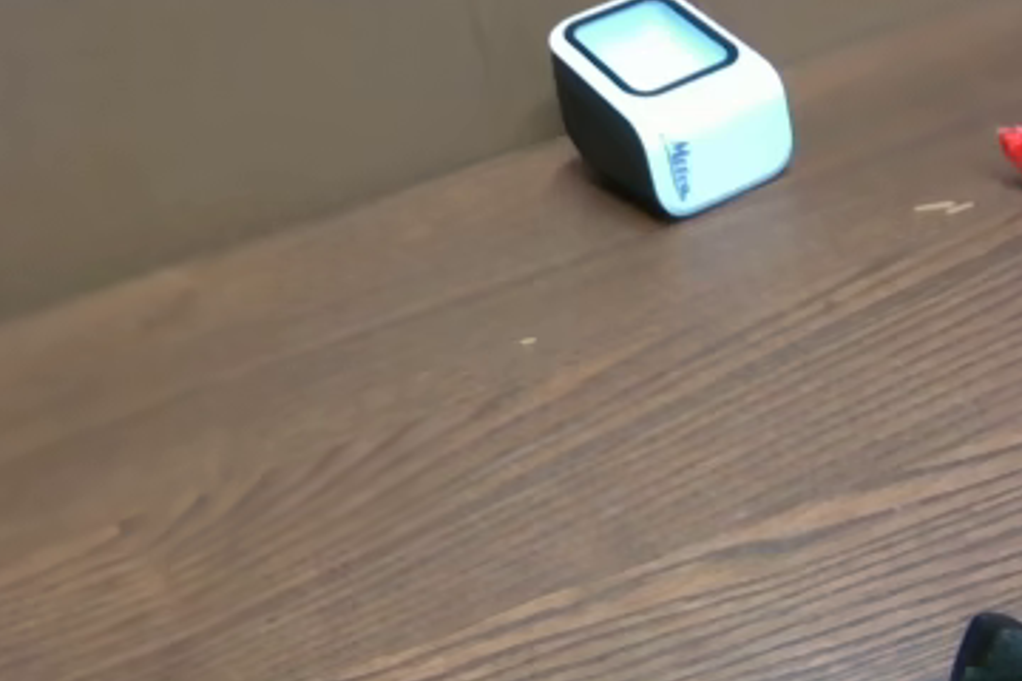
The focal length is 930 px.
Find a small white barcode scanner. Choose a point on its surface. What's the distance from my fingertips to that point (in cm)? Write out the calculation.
Where the fingertips would meet: pixel (439, 666), depth ≈ 9.5 cm
Small white barcode scanner: pixel (674, 100), depth ≈ 47.5 cm
Forward = object depth − fingertip depth = 47.5 − 9.5 = 38.0 cm
Right of the fingertips ≈ 11.7 cm
Down from the fingertips ≈ -15.7 cm
Total distance = √(forward² + right² + down²) = √(38.0² + 11.7² + (-15.7)²) = 42.7 cm
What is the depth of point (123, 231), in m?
0.613
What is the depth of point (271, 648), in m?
0.318
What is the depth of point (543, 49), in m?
0.608
